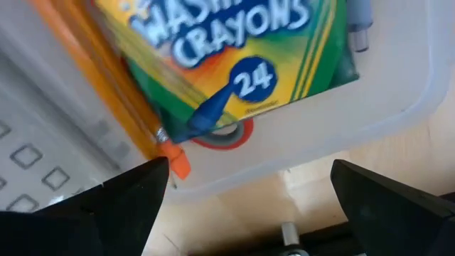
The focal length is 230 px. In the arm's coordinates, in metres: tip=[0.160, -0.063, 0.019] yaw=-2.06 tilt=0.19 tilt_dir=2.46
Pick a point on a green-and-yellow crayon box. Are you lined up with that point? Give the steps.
Green-and-yellow crayon box: pixel (234, 49)
Going straight down, the gripper lands at: (248, 132)
Error right in the picture ≈ -0.009 m
Error up in the picture ≈ 0.054 m
Picture right, in the arm's axes = (cos(yaw), sin(yaw)) = (cos(-2.06), sin(-2.06)) = (-0.470, -0.883)
Picture up, in the arm's axes = (-sin(yaw), cos(yaw)) = (0.883, -0.470)
Move = error right * picture right + error up * picture up = -0.009 * (-0.470, -0.883) + 0.054 * (0.883, -0.470) = (0.052, -0.017) m
Goal = tip + move = (0.160, -0.063) + (0.052, -0.017) = (0.212, -0.080) m
Distance to move = sqrt(0.052^2 + (-0.017)^2) = 0.055 m
Lined up (within 0.02 m)? 0.055 >= 0.02, so no
